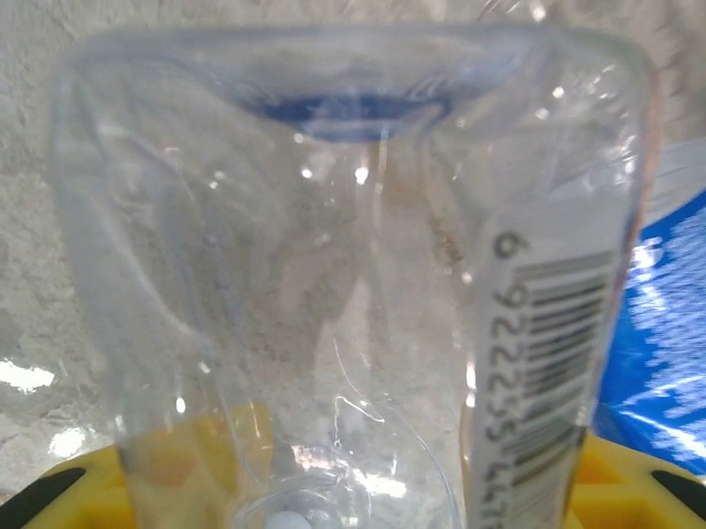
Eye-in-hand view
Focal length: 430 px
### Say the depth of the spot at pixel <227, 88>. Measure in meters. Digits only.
0.111

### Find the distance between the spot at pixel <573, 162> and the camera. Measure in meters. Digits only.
0.156

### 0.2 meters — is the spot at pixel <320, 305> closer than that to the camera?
Yes

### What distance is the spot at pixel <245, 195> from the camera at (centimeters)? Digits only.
11.4

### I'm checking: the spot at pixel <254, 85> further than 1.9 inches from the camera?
Yes

